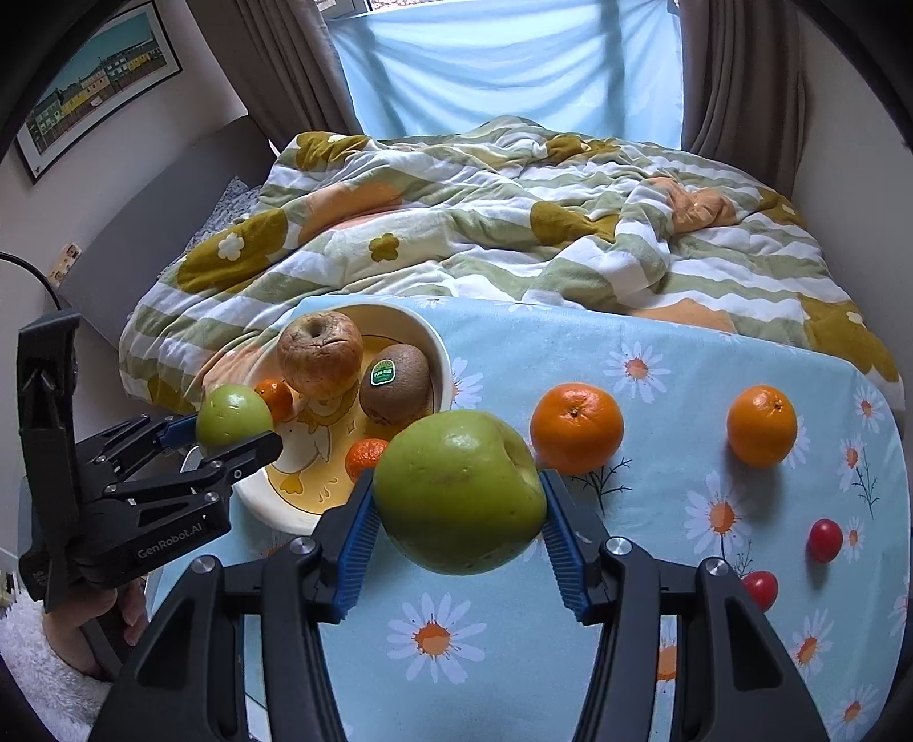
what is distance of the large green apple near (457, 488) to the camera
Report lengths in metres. Estimated at 0.085 metres.
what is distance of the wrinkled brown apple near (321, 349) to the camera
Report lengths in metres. Estimated at 0.235 metres.
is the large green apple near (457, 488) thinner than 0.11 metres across yes
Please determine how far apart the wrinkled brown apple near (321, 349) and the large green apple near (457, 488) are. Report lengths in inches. Just about 7.3 inches.
